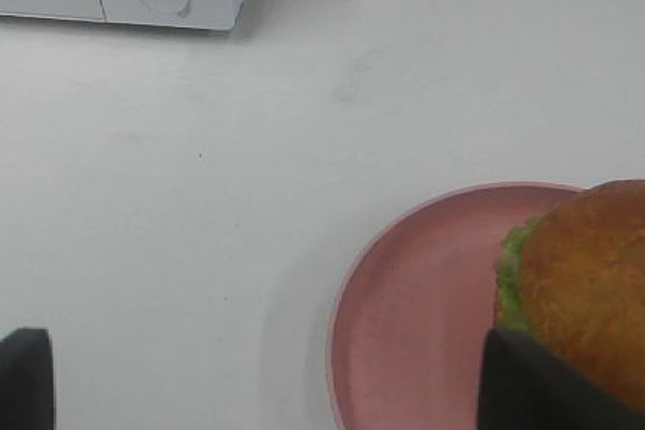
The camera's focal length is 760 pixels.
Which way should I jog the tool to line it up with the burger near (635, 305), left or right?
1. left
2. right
2
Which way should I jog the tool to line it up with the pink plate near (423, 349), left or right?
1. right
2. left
1
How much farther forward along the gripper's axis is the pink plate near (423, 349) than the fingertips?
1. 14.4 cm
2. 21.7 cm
2
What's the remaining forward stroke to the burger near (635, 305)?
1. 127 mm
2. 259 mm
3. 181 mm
1
